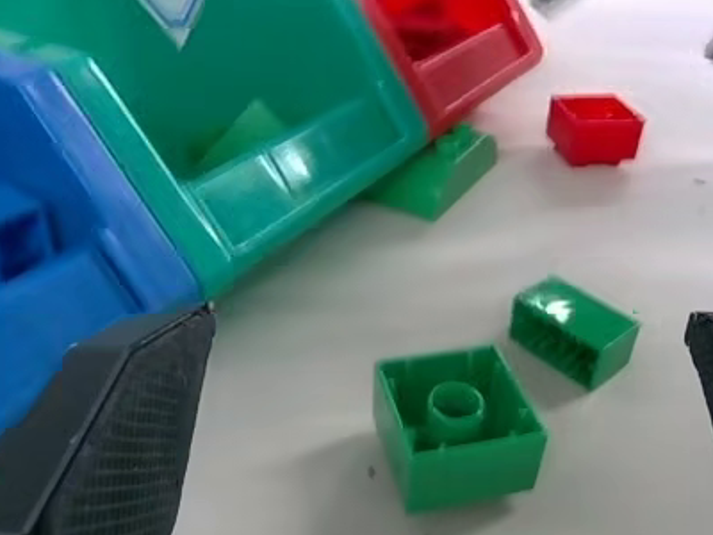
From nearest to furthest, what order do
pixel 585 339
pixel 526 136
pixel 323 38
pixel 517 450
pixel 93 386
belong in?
pixel 93 386
pixel 517 450
pixel 585 339
pixel 323 38
pixel 526 136

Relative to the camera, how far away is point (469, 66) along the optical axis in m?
0.302

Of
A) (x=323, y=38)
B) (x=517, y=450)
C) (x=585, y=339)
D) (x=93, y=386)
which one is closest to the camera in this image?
(x=93, y=386)

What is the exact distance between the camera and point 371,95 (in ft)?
0.837

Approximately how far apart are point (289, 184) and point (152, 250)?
55 mm

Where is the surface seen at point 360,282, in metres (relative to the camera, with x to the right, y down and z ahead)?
(0.002, 0.005, 0.239)

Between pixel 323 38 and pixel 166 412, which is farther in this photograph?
pixel 323 38

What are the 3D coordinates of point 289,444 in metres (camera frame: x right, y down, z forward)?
(-0.017, 0.046, 0.181)

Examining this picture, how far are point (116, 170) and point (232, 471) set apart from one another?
8.0 cm

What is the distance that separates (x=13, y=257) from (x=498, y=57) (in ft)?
0.749

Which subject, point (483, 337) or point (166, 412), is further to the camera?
point (483, 337)

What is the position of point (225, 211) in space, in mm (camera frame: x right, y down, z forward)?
(-36, -16, 197)

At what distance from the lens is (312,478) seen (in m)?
0.173

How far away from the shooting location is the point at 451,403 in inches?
6.56

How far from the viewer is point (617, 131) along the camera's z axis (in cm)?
30.3

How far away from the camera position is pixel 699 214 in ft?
0.907

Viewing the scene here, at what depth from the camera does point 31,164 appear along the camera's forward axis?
0.176 metres

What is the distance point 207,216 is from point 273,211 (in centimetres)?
2.4

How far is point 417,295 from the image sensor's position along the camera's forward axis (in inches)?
9.20

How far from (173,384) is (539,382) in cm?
13.7

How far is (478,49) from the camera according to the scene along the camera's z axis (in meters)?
0.312

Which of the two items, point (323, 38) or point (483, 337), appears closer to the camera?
point (483, 337)

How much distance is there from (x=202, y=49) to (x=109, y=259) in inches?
6.47
